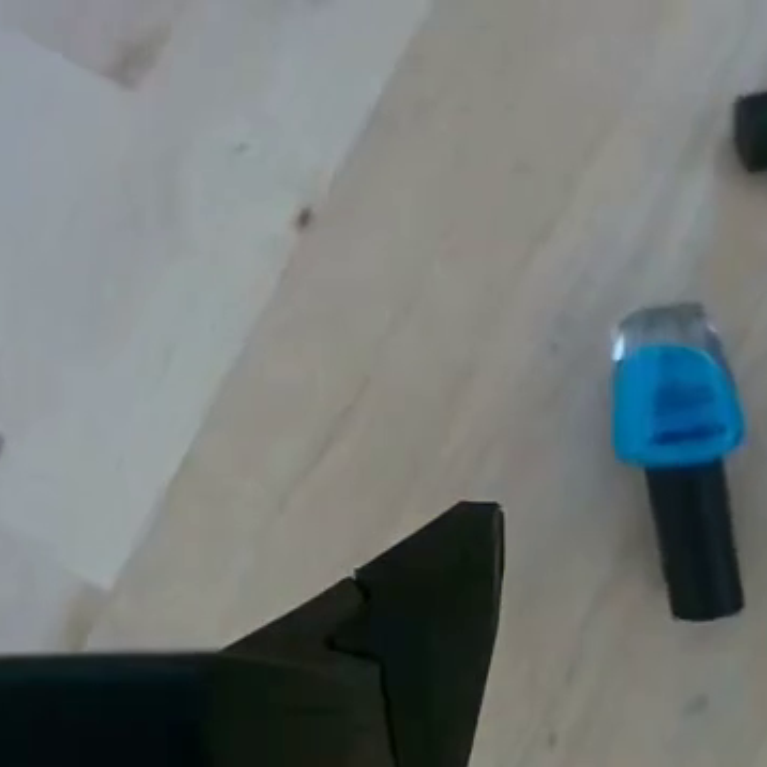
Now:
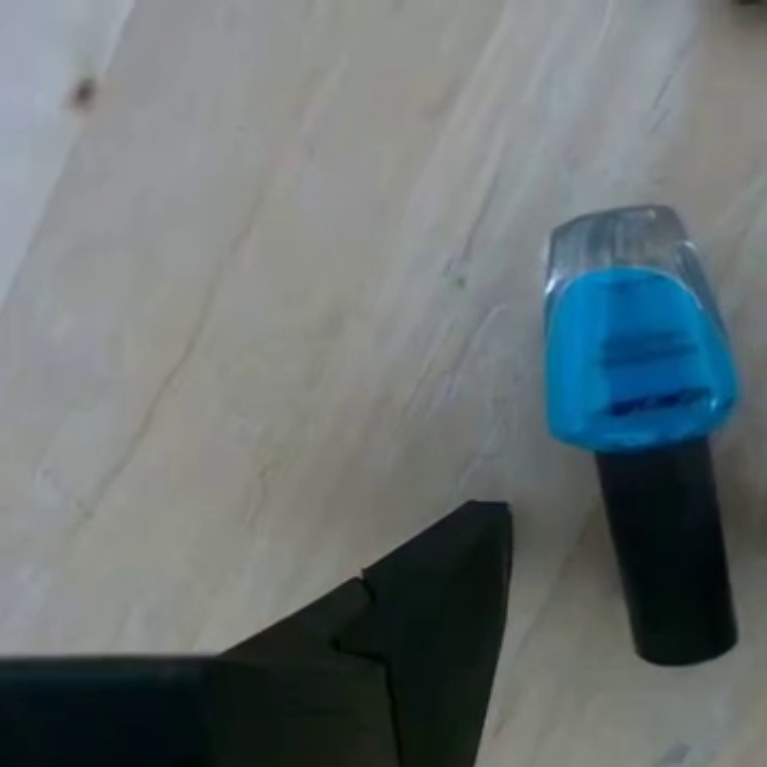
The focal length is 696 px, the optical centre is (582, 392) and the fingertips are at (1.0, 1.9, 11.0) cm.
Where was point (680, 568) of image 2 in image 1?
[702, 546]
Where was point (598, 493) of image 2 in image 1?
[647, 498]
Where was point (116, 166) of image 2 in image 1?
[321, 266]
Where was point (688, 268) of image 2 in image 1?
[712, 346]
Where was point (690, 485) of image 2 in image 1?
[709, 495]
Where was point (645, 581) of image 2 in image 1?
[679, 555]
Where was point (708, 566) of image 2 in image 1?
[722, 552]
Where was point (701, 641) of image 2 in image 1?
[718, 604]
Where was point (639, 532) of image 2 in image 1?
[675, 521]
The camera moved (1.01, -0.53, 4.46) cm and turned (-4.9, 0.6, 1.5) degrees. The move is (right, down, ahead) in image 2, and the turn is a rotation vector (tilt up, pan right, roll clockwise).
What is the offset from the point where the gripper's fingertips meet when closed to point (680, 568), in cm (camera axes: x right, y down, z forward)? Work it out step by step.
Match in image 1: (702, 546)
Lens distortion: small
Corrected for the turn = (702, 546) rotated by (4.9, -0.6, -1.5) degrees = (696, 481)
Disparity in y = 481 − 568 = -87 px
Pixels from centre = 481 − 392 = 89 px
Depth = (focal length × move down − pixels from centre × move ahead) / disparity = (696 × (-0.53) − 89 × 4.46) / (-87) = (-368.88 − 396.94) / (-87) = -765.82 / (-87) = 8.8 cm
Right of the camera = (x − centre x) × depth / focal length = (680 − 582) × 8.8 / 696 = 1.2 cm
Down from the camera = (y − centre y) × depth / focal length = (568 − 392) × 8.8 / 696 = 2.2 cm
From the fingertips = (right, down, depth) − fingertips = (1.2, 2.2, 8.8) − (1.0, 1.9, 11.0) = (0.2, 0.3, -2.2) cm
Would closing now pinch that exact spot? yes
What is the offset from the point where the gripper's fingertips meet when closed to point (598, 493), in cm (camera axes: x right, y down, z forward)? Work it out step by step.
Match in image 1: (647, 498)
Lens distortion: small
Corrected for the turn = (647, 498) rotated by (4.9, -0.6, -1.5) degrees = (641, 436)
Disparity in y = 436 − 493 = -57 px
Pixels from centre = 436 − 392 = 44 px
Depth = (focal length × move down − pixels from centre × move ahead) / disparity = (696 × (-0.53) − 44 × 4.46) / (-57) = (-368.88 − 196.24) / (-57) = -565.12 / (-57) = 9.9 cm
Right of the camera = (x − centre x) × depth / focal length = (598 − 582) × 9.9 / 696 = 0.2 cm
Down from the camera = (y − centre y) × depth / focal length = (493 − 392) × 9.9 / 696 = 1.4 cm
From the fingertips = (right, down, depth) − fingertips = (0.2, 1.4, 9.9) − (1.0, 1.9, 11.0) = (-0.8, -0.5, -1.1) cm
Would closing now pinch that exact spot? yes
